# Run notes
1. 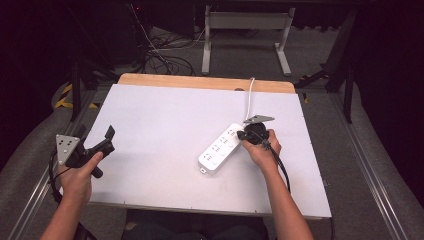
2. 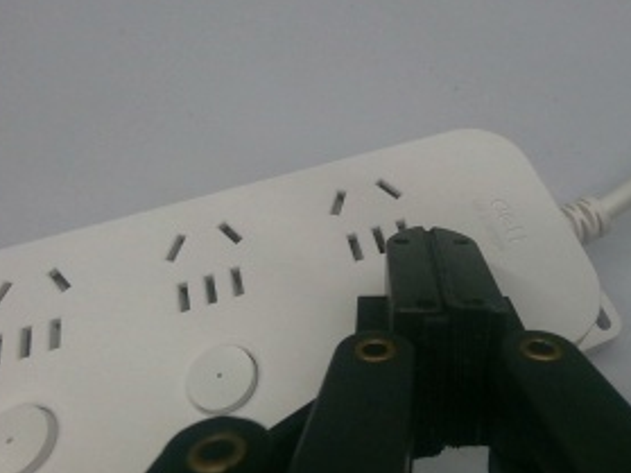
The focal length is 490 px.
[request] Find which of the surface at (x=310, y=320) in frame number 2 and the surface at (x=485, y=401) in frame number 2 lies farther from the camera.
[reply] the surface at (x=310, y=320) in frame number 2
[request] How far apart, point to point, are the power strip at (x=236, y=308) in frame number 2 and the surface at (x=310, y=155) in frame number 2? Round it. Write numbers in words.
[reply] eight centimetres
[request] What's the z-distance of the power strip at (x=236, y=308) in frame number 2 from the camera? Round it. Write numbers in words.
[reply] twelve centimetres
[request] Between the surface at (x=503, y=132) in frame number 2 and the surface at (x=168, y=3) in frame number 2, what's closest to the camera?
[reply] the surface at (x=503, y=132) in frame number 2
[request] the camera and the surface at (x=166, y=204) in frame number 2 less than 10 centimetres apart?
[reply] nope
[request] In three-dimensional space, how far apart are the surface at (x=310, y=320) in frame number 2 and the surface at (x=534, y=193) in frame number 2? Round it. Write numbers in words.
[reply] seven centimetres
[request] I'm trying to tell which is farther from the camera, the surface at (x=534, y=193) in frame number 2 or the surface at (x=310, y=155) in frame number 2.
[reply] the surface at (x=310, y=155) in frame number 2
